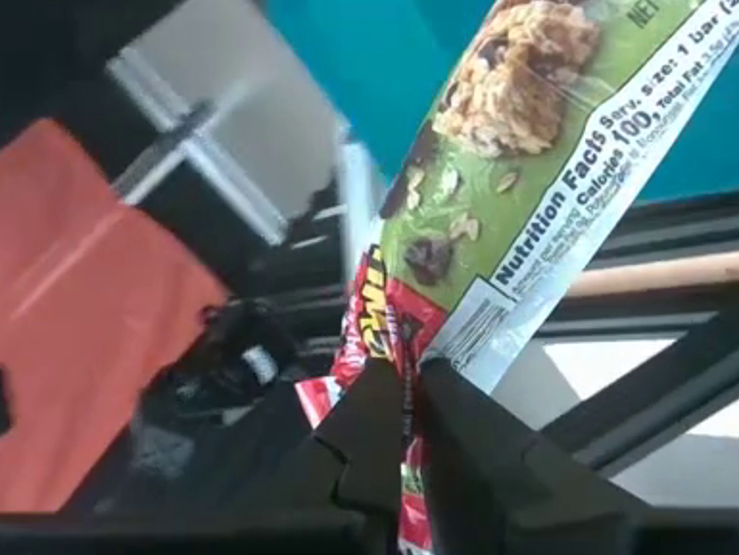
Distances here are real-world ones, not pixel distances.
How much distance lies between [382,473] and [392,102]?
223 mm

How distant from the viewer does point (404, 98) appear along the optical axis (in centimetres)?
27.0

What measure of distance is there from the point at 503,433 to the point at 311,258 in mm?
427

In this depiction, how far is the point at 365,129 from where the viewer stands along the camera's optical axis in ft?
0.855

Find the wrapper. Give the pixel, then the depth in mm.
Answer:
(394, 319), 102 mm

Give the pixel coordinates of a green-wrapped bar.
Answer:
(569, 120)

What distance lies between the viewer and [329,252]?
486mm

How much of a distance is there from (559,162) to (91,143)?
206.8cm

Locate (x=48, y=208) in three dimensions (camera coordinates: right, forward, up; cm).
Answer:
(-92.9, 175.3, 20.0)

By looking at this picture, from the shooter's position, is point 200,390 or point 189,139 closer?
point 200,390

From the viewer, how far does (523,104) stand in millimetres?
95

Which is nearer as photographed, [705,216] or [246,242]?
[705,216]

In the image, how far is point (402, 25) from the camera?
0.876 ft

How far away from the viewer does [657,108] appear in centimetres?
9.6

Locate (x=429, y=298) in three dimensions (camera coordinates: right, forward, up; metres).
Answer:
(0.009, 0.101, -0.003)

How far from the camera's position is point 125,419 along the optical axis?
1735 millimetres

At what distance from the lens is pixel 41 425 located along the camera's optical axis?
1.614 meters

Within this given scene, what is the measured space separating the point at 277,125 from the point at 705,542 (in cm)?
178.8

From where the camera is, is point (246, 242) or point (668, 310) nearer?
point (668, 310)
